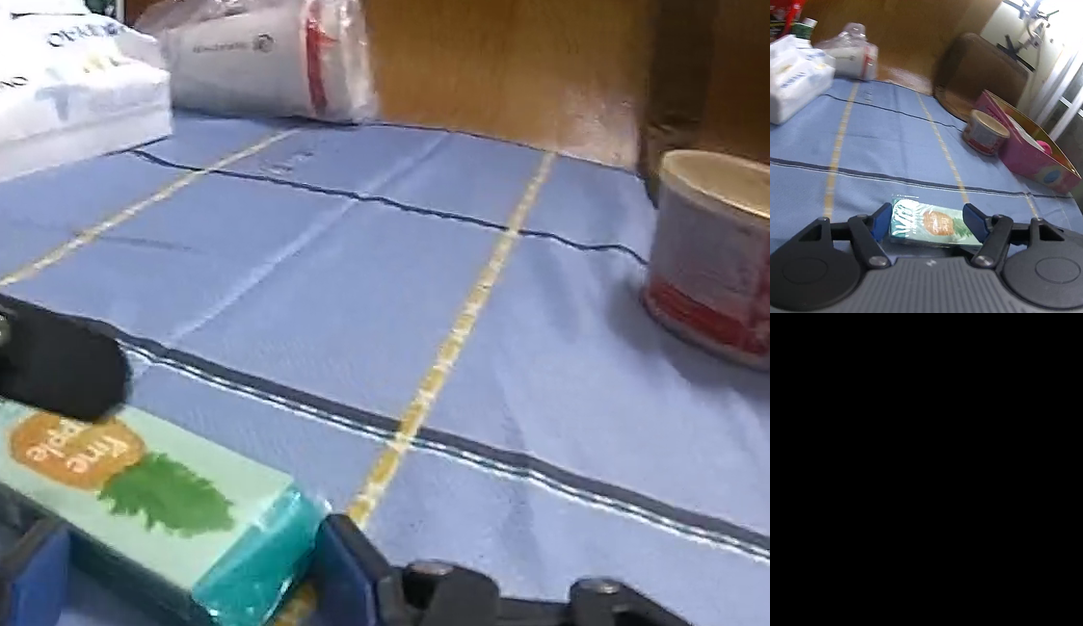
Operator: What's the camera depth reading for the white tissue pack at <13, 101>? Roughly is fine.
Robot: I'd estimate 32 centimetres.
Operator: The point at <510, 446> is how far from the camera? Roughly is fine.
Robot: 20 centimetres from the camera.
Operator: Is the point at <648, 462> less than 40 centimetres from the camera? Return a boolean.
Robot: true
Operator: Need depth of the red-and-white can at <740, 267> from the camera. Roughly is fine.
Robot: Close to 24 centimetres.
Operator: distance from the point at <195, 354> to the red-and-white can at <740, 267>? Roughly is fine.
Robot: Around 18 centimetres, point to point.
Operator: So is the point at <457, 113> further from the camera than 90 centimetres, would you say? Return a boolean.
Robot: false
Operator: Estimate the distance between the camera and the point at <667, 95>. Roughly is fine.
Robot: It's roughly 48 centimetres from the lens.
